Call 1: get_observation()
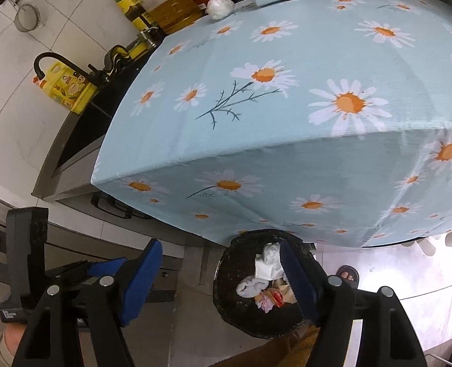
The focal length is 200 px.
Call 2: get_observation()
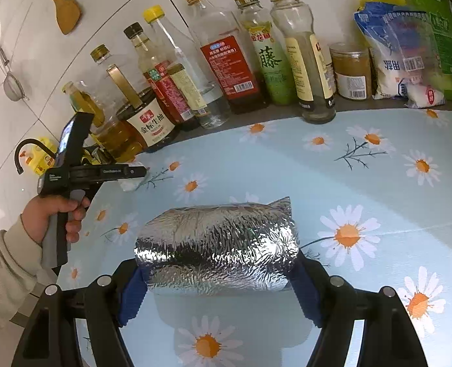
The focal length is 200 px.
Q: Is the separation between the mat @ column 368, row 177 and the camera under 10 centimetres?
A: no
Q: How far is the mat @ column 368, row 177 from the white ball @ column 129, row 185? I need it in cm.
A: 33.5 centimetres
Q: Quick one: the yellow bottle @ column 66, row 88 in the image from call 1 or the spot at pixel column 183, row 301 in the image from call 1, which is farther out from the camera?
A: the spot at pixel column 183, row 301 in the image from call 1
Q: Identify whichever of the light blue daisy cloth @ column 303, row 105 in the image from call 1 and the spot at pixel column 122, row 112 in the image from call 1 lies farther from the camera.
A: the spot at pixel column 122, row 112 in the image from call 1
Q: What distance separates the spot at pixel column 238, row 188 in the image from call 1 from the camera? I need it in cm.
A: 18.7 centimetres
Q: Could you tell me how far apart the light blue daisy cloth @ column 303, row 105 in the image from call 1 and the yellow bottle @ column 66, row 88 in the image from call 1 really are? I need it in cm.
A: 77.7 centimetres
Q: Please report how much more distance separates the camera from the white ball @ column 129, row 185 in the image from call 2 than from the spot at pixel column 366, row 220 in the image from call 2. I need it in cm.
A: 15.7 centimetres
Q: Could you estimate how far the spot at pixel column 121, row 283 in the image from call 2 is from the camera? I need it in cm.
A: 6.9 centimetres
